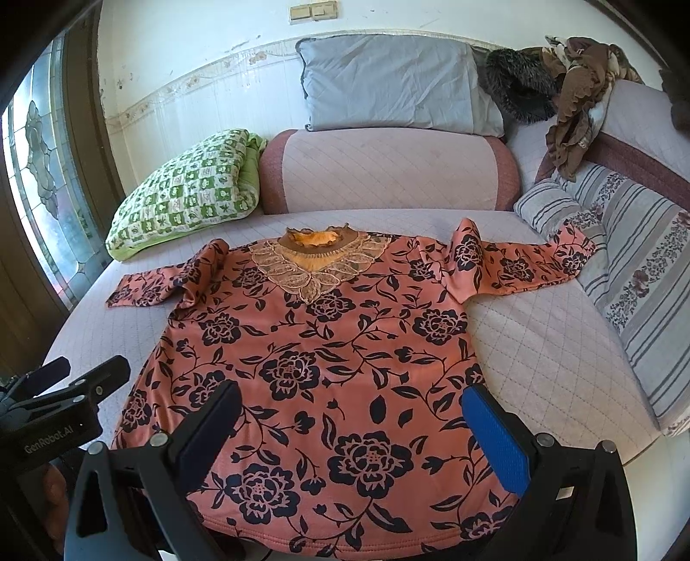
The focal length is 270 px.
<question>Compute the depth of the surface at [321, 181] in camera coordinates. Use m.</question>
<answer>0.697 meters.</answer>
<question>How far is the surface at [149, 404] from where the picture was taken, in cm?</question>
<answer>29.7 centimeters.</answer>
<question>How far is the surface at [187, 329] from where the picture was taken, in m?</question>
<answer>0.409 meters.</answer>
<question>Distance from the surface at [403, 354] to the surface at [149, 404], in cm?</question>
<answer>38.4 centimeters.</answer>
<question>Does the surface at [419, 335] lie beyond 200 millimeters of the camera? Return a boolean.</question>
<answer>True</answer>
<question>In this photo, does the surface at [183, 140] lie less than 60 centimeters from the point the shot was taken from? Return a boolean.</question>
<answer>False</answer>
